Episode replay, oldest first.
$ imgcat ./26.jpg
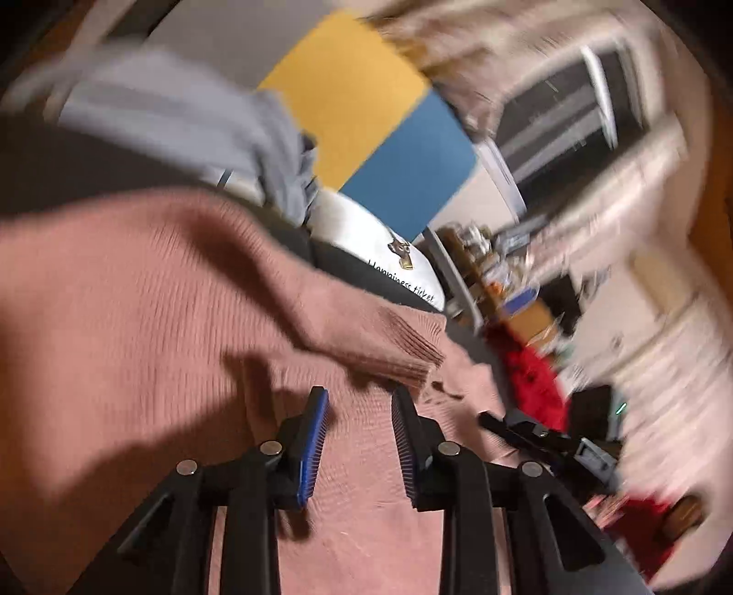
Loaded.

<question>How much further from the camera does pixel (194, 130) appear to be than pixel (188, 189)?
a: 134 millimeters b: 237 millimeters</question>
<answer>a</answer>
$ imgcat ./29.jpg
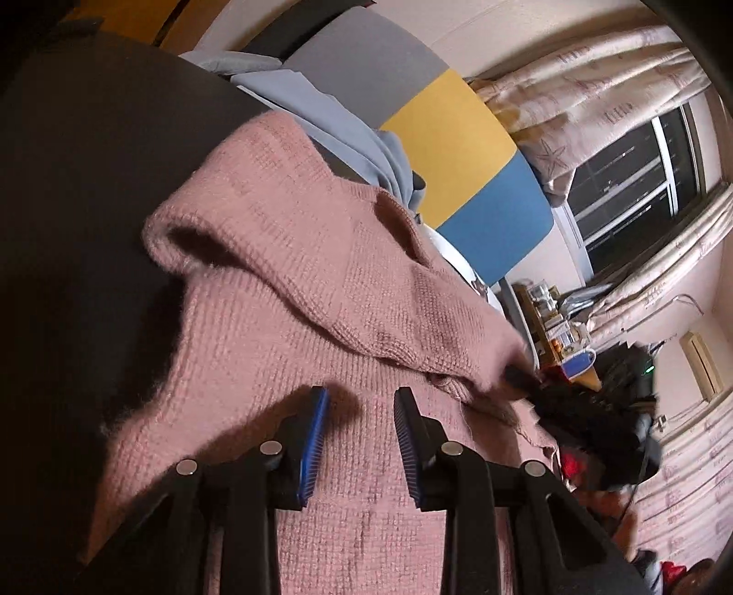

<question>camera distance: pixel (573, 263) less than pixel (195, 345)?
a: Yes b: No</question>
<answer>b</answer>
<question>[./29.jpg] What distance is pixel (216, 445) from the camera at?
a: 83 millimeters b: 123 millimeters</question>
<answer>a</answer>
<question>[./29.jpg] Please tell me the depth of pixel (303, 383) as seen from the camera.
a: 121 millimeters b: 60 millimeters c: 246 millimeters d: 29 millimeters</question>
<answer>a</answer>
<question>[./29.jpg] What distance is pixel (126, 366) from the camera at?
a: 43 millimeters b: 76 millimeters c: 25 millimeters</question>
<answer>b</answer>
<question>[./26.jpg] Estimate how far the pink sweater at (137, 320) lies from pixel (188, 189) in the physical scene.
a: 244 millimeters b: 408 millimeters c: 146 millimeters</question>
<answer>c</answer>
